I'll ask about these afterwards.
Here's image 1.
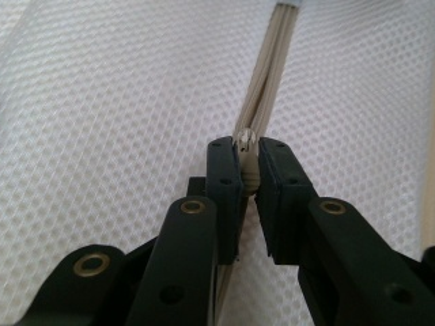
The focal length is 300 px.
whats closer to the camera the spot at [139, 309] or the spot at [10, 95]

the spot at [139, 309]

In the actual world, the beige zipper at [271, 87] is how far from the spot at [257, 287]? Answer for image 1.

8.8 centimetres

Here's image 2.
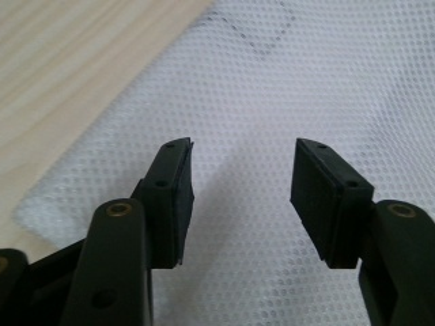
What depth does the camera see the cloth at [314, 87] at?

16.8 centimetres

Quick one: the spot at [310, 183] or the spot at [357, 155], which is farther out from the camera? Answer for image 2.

the spot at [357, 155]

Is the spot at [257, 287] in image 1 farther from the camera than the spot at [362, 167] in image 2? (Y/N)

N

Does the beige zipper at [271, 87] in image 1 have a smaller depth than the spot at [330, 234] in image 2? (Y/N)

N

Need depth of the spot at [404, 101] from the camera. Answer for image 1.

14.7 centimetres

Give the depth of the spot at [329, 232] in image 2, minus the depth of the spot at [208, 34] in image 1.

-6.8 centimetres

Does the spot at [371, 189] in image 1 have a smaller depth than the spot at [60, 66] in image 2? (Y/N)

Y

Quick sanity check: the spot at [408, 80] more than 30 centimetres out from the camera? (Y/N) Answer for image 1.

N

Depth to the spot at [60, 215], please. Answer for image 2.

11.7 centimetres

